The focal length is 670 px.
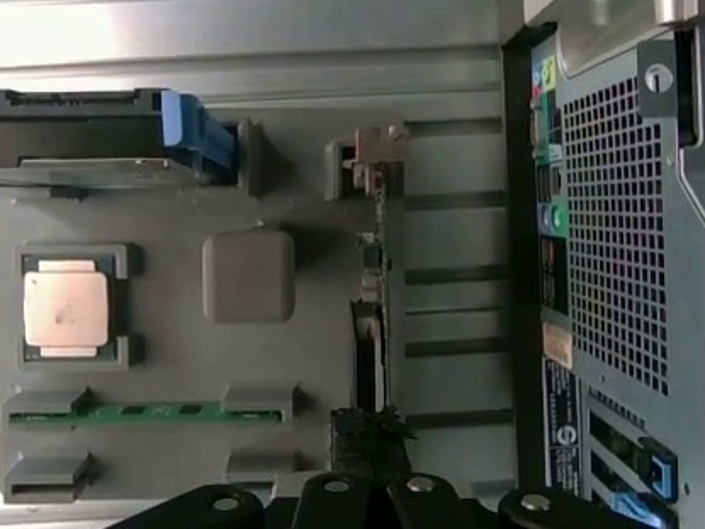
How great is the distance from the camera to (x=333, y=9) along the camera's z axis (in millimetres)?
351

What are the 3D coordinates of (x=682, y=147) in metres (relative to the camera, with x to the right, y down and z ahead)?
(0.104, -0.037, 0.211)

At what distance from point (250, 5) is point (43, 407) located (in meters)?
0.233

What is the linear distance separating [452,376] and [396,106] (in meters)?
0.150

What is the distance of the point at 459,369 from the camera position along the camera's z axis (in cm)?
37.0

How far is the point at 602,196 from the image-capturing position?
0.270 meters

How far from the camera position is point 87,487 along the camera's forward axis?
0.359 meters

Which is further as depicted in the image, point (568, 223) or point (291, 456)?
point (291, 456)

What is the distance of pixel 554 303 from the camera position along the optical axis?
33.2 centimetres

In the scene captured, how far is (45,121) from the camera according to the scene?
199 millimetres

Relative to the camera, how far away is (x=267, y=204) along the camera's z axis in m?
0.352

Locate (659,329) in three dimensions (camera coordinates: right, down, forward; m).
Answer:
(0.105, 0.022, 0.231)

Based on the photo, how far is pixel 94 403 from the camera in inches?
13.78

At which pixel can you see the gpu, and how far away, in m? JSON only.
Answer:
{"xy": [371, 296], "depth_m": 0.291}

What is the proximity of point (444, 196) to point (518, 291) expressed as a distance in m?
0.064

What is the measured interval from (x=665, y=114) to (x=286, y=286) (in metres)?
0.132

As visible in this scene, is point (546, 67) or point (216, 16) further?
point (216, 16)
